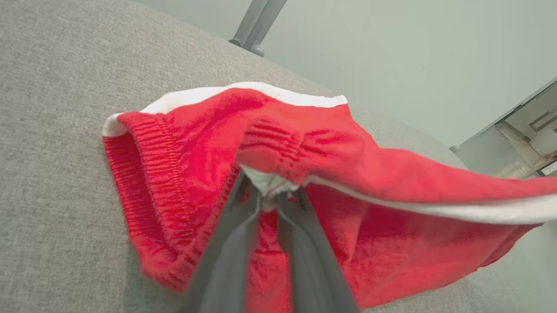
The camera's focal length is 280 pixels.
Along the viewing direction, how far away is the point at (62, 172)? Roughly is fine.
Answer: Around 5 inches.
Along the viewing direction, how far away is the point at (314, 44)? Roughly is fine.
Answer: Around 29 inches.
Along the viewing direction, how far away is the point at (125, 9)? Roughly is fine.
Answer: Around 10 inches.
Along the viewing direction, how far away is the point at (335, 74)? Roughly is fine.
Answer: Around 32 inches.
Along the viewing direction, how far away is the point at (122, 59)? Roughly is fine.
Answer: Around 8 inches.
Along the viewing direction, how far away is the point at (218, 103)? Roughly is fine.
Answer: Around 8 inches.
